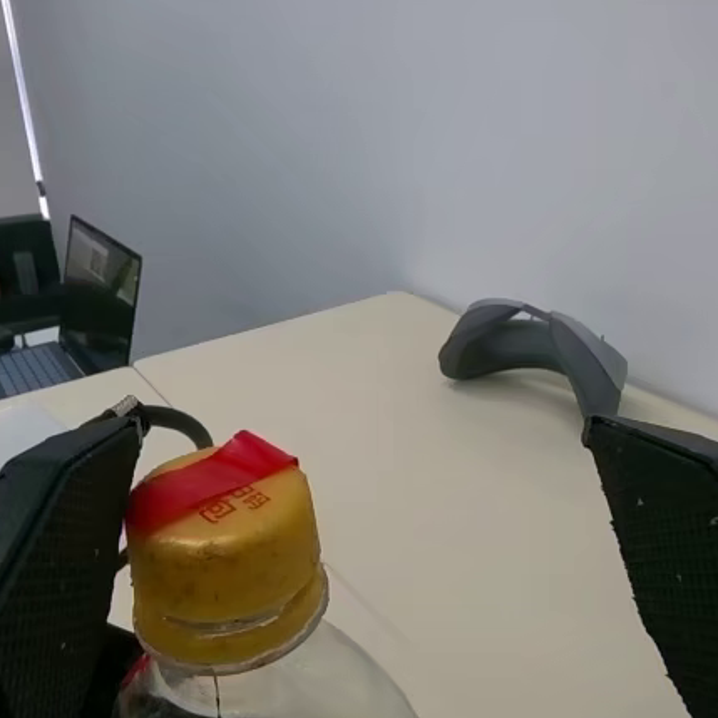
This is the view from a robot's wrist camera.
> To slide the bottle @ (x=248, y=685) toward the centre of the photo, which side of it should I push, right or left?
left
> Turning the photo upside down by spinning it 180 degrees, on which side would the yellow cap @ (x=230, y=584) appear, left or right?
right
